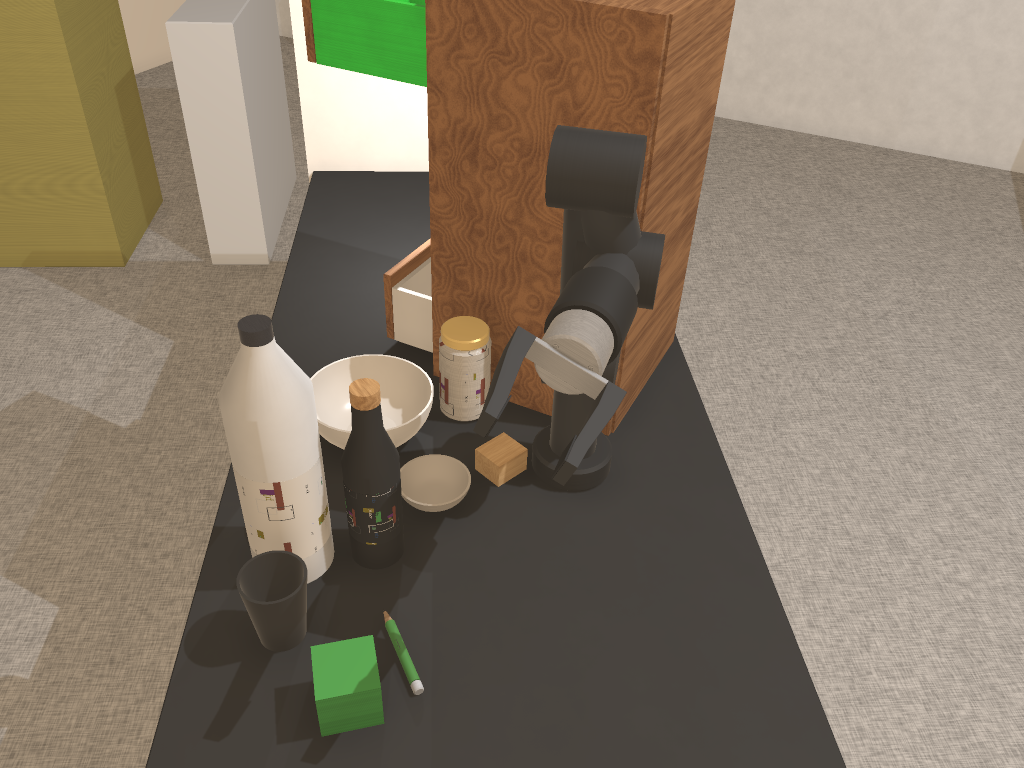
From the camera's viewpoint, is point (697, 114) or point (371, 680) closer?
point (371, 680)

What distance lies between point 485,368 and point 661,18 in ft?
1.557

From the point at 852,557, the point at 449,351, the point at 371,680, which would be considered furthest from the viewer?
the point at 852,557

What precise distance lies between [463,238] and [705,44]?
36.2 centimetres

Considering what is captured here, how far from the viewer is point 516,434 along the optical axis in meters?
1.143

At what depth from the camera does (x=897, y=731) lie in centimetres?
155.7

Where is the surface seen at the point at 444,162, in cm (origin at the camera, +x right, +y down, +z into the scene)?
(-8.1, -26.7, 103.5)

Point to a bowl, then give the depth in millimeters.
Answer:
(434, 482), 1058 millimeters

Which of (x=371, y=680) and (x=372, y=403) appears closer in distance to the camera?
(x=371, y=680)

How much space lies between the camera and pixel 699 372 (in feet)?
7.940

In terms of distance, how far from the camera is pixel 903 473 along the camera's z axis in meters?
2.114

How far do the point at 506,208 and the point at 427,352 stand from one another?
327 millimetres

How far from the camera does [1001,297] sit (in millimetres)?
2819

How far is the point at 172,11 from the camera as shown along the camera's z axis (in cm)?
434.9

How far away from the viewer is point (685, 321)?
2.630 meters

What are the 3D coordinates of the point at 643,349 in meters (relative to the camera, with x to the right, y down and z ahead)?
(0.178, -0.047, 1.163)

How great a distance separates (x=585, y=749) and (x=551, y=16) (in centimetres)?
71.9

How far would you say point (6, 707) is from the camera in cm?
152.9

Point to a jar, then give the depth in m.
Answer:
[464,367], 1.098 m
